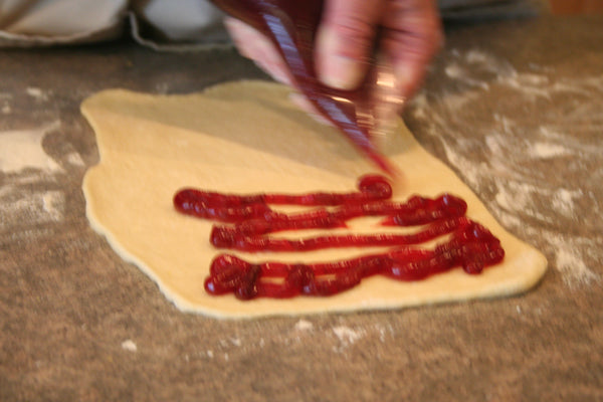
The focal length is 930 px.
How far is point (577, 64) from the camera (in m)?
0.64
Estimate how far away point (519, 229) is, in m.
0.47
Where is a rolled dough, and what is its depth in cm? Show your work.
Position in the image: (258, 162)
Opposite edges: (102, 154), (544, 262)
Apparent span = sqrt((544 - 102)**2 + (262 - 154)**2) = 455 px
Real span ~ 24.3 cm
Distance from the camera = focal length * real span / apparent span = 930 * 24.3 / 455 = 49.7 cm
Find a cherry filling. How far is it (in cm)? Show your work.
Position in the image: (343, 208)
Opposite edges: (180, 211), (496, 238)
Apparent span = sqrt((496 - 180)**2 + (238 - 211)**2) = 317 px
Real span ~ 15.1 cm
Distance from the camera = focal length * real span / apparent span = 930 * 15.1 / 317 = 44.3 cm
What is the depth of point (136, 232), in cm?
45.1
